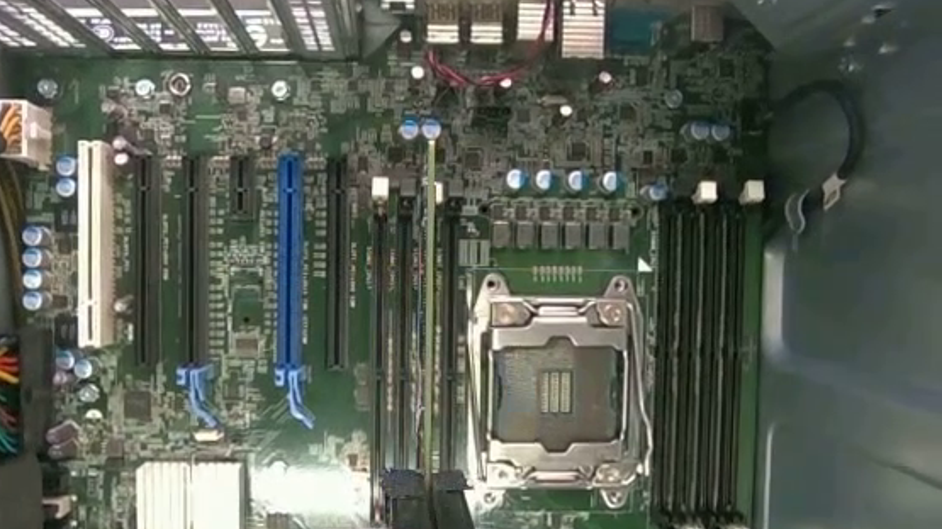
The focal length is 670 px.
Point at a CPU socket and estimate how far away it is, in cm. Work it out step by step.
Position in the image: (559, 412)
Endpoints: (560, 297), (560, 487)
Size in pixels = 487 - 297 = 190 px
Physical size ≈ 8.3 cm
Distance = focal length · physical size / size in pixels = 670 · 8.3 / 190 = 29.3 cm
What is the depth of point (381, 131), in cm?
29.1
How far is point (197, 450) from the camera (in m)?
0.294
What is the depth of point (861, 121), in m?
0.236
